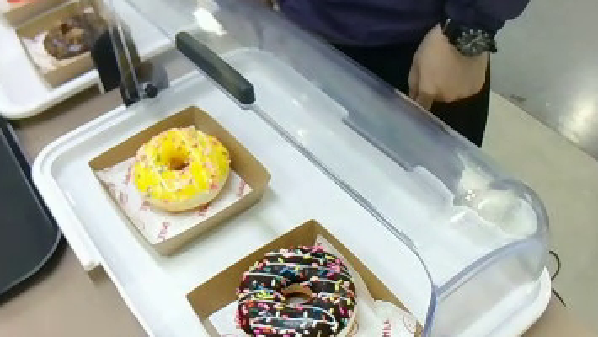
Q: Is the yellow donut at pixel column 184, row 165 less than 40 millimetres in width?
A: nope
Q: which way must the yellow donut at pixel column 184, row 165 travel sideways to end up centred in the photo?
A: right
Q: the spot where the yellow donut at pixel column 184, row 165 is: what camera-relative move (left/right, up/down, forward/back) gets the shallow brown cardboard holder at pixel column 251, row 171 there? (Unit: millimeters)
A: 67 millimetres left, 5 millimetres up and 16 millimetres forward
